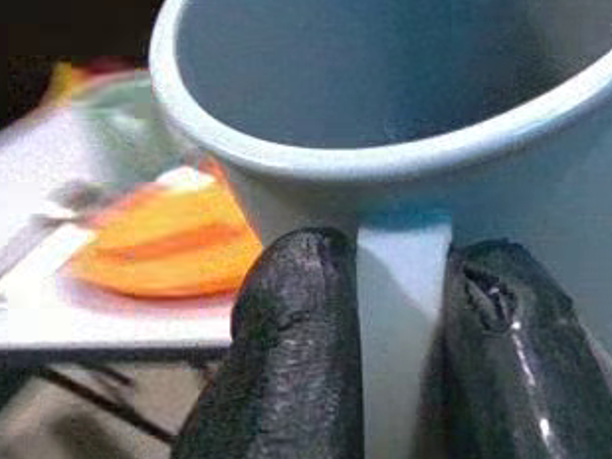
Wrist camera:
Q1. In this picture, how far from the camera is the mug seen at (x=462, y=93)? I need it in cm.
A1. 16.0

Q2. As seen in the photo, which lies farther from the camera: pixel (x=18, y=386) or pixel (x=385, y=262)?
A2. pixel (x=18, y=386)

Q3. Give me the range from the camera to pixel (x=403, y=177). I need it in cm.
A3. 8.7

Q4. Compute the depth of pixel (x=252, y=78) in camera coordinates. I need it in cm.
A4. 13.7

Q5. quick q: pixel (x=163, y=192) under 130 centimetres from the cam?
A5. yes

Q6. What depth does the camera see pixel (x=395, y=386) at? I need it in cm.
A6. 8.5

Q7. Need depth of pixel (x=218, y=54) from the camera. I need it in cm.
A7. 12.8

